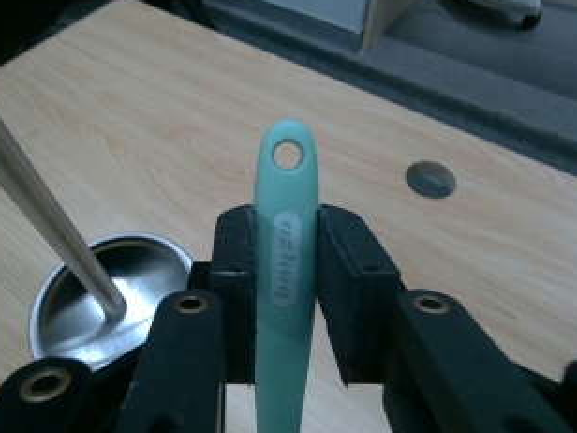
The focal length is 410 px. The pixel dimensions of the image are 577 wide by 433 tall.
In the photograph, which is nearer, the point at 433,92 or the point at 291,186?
the point at 291,186

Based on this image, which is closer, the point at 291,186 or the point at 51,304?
the point at 291,186

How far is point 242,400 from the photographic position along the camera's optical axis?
0.298 m

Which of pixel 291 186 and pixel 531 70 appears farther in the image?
pixel 531 70

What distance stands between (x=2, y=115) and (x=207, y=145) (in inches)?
10.36

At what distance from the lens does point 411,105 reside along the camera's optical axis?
1444 millimetres

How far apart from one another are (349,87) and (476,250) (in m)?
0.245

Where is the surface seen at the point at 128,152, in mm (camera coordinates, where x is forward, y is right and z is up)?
(433, -176, 70)

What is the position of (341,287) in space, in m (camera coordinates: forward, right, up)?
(0.084, 0.011, -0.014)

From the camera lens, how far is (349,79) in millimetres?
1501

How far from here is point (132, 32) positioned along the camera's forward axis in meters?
0.567

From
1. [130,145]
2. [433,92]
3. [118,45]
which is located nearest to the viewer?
[130,145]

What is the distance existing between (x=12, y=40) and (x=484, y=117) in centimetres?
170.0

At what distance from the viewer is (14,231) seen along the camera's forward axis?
371mm

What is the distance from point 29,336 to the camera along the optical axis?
31.1cm

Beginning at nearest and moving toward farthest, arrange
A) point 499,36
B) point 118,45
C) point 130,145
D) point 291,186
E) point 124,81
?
point 291,186 → point 130,145 → point 124,81 → point 118,45 → point 499,36

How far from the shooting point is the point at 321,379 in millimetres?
310

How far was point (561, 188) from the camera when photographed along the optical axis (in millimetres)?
423

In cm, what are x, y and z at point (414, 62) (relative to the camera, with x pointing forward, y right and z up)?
(150.6, 45.1, 55.4)

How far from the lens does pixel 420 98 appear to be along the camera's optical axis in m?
1.444

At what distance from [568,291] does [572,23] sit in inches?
69.18

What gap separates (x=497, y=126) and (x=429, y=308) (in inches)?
57.99

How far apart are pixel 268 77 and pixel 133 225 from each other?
0.850 ft
